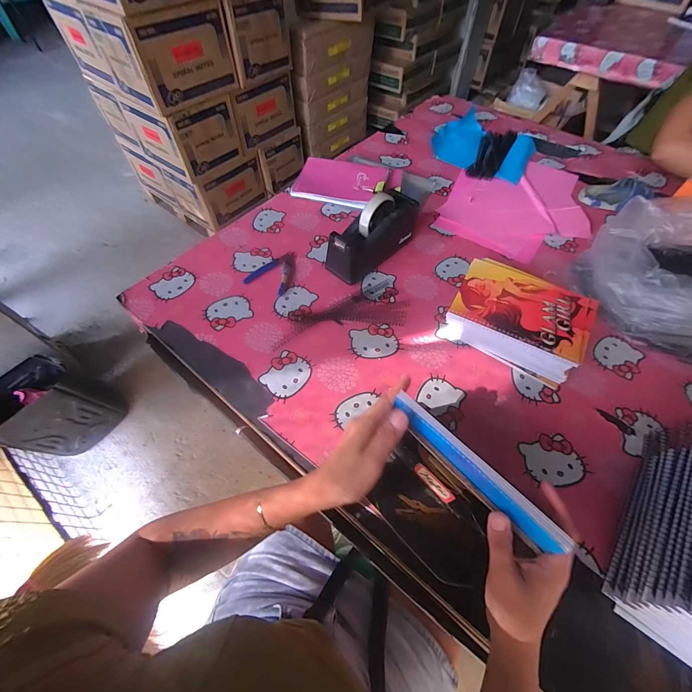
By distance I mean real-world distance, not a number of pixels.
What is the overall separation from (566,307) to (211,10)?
1.85 meters

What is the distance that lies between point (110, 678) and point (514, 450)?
48.2 cm

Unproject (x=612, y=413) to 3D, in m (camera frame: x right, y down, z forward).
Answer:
(0.418, 0.106, 0.506)

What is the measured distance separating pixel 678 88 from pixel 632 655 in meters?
1.30

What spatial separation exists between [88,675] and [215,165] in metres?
2.02

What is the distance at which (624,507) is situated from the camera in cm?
43.0

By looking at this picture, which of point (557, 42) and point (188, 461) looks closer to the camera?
point (188, 461)

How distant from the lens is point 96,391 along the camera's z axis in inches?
48.32

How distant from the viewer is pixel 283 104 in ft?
6.16

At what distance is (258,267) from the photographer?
2.214ft

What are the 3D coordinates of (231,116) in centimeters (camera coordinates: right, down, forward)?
(-59.4, -119.3, 167.3)

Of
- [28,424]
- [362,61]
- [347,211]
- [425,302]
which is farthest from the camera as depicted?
[362,61]

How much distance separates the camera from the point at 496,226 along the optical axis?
0.75 meters

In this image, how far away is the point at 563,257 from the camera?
0.70 m

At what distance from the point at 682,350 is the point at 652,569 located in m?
0.38

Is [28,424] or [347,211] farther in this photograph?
[28,424]

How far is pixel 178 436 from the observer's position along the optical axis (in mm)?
1381

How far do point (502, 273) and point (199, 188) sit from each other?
1.75 meters

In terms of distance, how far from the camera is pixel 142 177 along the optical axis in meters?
2.20

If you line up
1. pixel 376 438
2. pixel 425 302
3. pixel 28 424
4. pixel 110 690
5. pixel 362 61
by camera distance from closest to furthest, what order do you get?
pixel 110 690 → pixel 376 438 → pixel 425 302 → pixel 28 424 → pixel 362 61

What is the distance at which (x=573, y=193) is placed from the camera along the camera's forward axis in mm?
811

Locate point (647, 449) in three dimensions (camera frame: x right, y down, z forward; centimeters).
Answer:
(43.8, 15.0, 46.9)
